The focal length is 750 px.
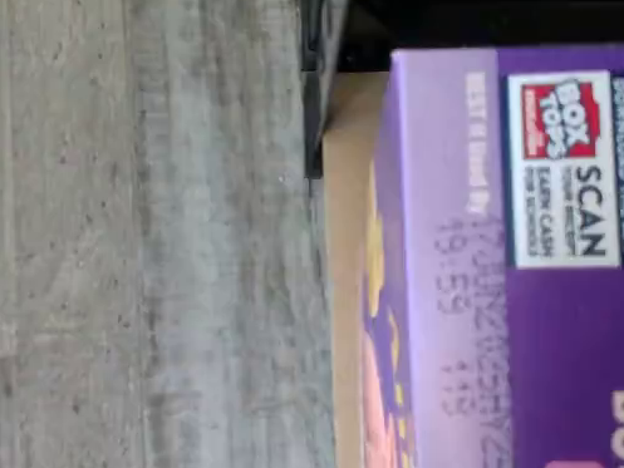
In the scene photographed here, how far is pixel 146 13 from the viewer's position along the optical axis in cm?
38.4

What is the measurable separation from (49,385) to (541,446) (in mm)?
307

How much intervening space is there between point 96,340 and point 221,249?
0.244 ft

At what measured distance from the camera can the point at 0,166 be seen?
0.37 meters

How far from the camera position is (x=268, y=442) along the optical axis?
370 mm

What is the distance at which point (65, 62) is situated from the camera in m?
0.38

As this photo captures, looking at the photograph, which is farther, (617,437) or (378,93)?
(378,93)

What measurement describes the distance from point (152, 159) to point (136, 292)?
0.217 ft

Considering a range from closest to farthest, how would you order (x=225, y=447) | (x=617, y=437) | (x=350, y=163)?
(x=617, y=437) → (x=350, y=163) → (x=225, y=447)

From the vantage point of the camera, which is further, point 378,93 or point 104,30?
point 104,30

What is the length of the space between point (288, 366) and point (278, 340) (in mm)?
14

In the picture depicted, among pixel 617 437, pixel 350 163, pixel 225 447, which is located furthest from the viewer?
pixel 225 447

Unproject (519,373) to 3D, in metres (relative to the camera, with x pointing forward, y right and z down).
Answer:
(0.107, 0.029, 0.020)

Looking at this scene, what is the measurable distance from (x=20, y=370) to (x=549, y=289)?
1.038 ft

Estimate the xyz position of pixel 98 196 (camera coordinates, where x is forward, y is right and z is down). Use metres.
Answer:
(0.375, -0.105, -0.018)

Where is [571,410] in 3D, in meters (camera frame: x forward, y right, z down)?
(0.105, 0.036, 0.025)

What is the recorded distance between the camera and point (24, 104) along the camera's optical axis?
0.38 metres

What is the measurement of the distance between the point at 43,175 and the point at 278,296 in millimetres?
129

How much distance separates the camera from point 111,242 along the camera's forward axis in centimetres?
37.4

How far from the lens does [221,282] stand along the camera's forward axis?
375 mm

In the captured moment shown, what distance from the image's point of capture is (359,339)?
0.30 m

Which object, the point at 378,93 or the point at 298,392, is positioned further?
the point at 298,392

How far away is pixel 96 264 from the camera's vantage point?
37.2 centimetres
